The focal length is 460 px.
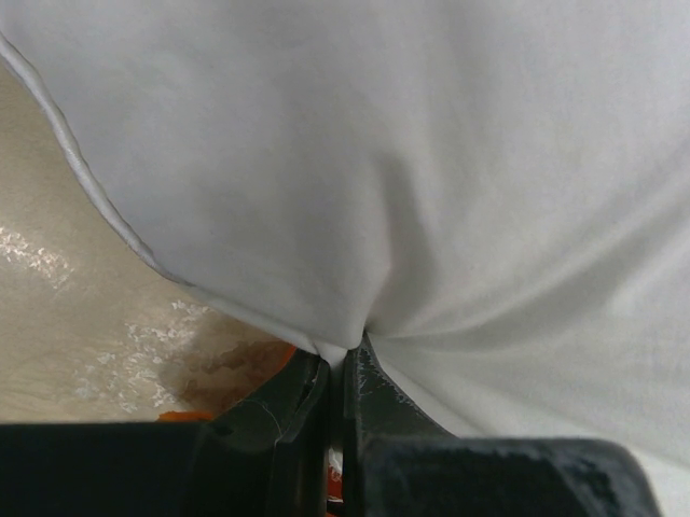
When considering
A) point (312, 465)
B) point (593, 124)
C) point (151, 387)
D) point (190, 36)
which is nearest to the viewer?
point (312, 465)

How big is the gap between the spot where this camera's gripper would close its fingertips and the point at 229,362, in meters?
0.156

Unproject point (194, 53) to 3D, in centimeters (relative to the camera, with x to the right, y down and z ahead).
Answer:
(-5.0, -6.9, 15.8)

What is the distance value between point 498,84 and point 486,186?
0.129 ft

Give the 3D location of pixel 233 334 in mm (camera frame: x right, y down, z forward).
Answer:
(-66, 45, 279)

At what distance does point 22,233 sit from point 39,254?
0.013 m

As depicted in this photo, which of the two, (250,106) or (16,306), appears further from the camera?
(16,306)

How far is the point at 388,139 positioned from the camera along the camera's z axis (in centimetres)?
17.1

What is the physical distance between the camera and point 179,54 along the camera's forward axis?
156 millimetres

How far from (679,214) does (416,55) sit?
0.140 meters

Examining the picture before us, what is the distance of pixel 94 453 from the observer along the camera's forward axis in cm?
3.2

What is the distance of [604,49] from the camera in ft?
0.587

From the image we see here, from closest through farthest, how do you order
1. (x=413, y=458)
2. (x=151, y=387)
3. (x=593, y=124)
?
1. (x=413, y=458)
2. (x=593, y=124)
3. (x=151, y=387)

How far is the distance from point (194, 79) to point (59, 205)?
4.79 inches

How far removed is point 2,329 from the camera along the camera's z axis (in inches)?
9.48

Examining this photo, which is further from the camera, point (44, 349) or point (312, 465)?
point (44, 349)

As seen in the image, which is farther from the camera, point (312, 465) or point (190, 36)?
point (190, 36)

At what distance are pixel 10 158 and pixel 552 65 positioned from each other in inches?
9.61

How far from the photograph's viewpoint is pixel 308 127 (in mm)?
168

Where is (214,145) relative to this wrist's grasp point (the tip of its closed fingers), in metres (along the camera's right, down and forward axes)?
(-0.044, -0.065, 0.014)

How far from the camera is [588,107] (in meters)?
0.184

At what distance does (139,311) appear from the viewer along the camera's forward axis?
0.259 m

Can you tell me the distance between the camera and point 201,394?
11.15 inches

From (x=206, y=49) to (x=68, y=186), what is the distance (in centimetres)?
12.1

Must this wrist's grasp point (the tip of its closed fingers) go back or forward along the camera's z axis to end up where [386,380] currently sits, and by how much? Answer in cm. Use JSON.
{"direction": "back", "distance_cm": 5.0}

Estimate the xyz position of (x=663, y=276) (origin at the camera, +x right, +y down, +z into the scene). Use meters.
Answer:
(0.152, 0.008, 0.212)

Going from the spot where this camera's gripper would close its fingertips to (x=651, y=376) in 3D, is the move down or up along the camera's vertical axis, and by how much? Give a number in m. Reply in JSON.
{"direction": "down", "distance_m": 0.035}
